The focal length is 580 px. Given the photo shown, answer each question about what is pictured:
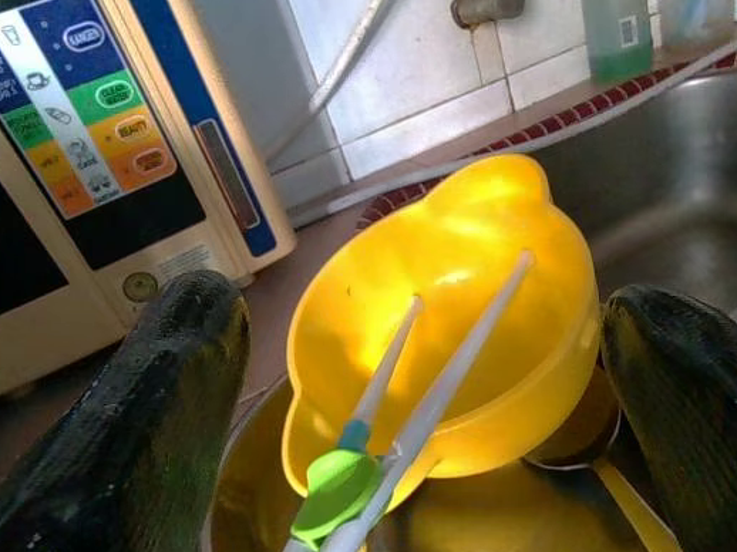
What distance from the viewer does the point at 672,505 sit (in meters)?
0.078

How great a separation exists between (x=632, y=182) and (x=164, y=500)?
0.588 metres

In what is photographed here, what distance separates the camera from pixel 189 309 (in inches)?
3.39

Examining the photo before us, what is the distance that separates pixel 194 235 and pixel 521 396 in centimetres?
25.6

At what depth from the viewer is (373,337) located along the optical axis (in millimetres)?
243

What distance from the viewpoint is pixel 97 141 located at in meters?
0.319

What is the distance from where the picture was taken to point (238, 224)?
1.201 feet

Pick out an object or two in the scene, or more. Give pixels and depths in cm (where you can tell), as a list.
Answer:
- metal spoon (640, 522)
- green clip (339, 480): 14.2 cm

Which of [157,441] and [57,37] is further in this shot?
[57,37]

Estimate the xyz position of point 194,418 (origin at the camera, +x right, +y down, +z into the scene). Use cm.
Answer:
(-2.3, 1.9, 7.6)

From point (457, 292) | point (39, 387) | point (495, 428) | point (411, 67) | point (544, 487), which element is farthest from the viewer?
point (411, 67)

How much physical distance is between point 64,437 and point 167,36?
30.6cm

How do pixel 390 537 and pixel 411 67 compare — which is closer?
pixel 390 537

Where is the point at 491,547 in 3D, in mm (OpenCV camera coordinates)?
(39, 87, 180)

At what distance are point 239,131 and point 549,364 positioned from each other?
25.8 centimetres

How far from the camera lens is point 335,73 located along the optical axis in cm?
51.7

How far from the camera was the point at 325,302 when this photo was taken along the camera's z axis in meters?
0.234

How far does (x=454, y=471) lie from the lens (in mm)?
172
